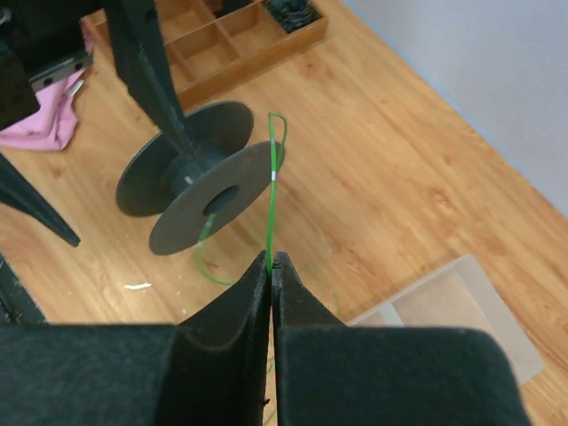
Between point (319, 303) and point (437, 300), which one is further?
point (437, 300)

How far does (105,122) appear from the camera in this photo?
0.591 metres

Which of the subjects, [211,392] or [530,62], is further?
[530,62]

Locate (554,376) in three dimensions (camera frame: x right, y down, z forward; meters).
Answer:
(0.393, 0.238, 0.544)

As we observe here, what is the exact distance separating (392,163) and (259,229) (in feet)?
0.812

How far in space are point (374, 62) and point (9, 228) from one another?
25.07 inches

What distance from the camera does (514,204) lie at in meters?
0.628

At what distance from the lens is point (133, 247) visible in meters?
0.535

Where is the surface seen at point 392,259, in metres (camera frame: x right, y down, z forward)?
(0.164, 0.070, 0.573)

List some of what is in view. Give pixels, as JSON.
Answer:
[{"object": "dark spool", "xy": [193, 177]}, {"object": "cable", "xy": [272, 213]}]

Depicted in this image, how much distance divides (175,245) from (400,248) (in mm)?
331

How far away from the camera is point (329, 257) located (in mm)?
562

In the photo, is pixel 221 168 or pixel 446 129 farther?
pixel 446 129

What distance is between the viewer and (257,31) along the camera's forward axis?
67.7 cm

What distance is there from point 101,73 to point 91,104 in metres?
0.060

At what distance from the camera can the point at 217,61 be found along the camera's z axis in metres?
0.646

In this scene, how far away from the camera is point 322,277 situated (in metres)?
0.552

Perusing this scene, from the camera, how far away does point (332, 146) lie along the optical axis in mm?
623
